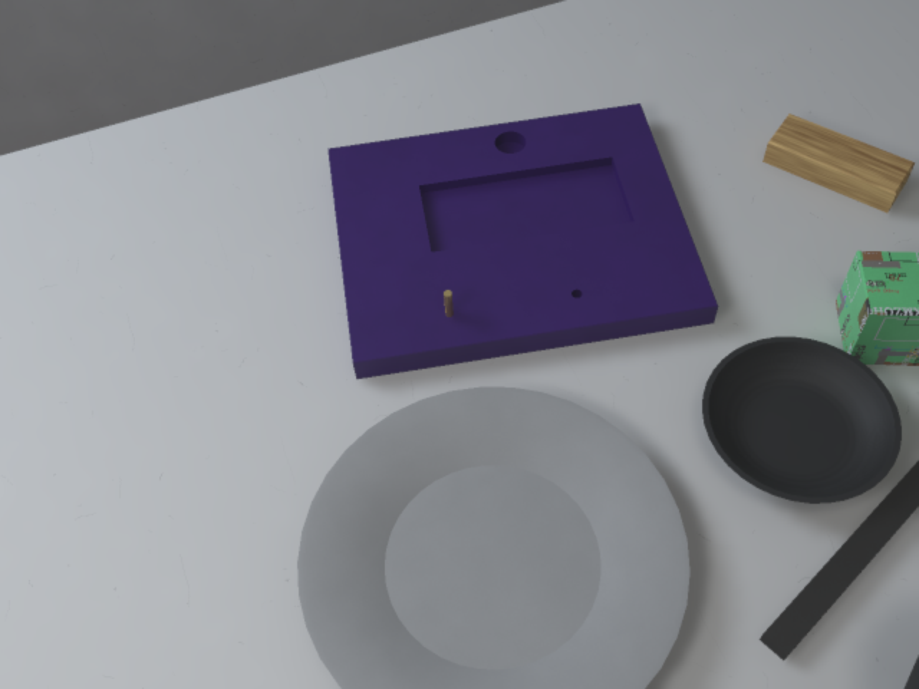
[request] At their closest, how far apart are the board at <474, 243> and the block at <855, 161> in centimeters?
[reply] 6.2 cm
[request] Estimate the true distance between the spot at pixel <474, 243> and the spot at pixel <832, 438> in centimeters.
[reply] 21.1 cm
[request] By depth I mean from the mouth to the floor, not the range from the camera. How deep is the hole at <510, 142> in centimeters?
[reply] 0.8 cm
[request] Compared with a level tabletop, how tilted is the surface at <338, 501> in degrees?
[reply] 14°
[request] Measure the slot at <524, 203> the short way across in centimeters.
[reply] 5.0 cm
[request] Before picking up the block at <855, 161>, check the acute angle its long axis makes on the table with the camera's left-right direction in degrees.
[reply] 35°
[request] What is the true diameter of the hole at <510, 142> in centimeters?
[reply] 1.8 cm
